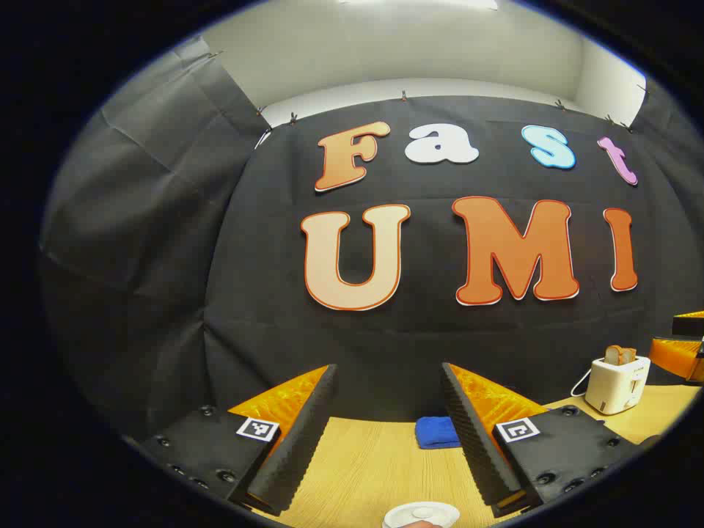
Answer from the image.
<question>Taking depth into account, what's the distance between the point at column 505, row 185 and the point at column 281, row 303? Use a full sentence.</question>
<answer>Between the point at column 505, row 185 and the point at column 281, row 303, the distance is 77.9 cm.</answer>
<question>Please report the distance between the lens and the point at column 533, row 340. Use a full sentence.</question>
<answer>In this image, the depth of the point at column 533, row 340 is roughly 44.0 cm.</answer>
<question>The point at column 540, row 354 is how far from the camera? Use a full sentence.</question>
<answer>The point at column 540, row 354 has a depth from the camera of 42.0 cm.</answer>
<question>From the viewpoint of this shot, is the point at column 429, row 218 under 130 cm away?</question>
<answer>yes</answer>
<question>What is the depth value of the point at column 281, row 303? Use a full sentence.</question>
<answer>The point at column 281, row 303 has a depth from the camera of 65.5 cm.</answer>
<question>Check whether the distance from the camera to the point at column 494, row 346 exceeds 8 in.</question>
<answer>yes</answer>
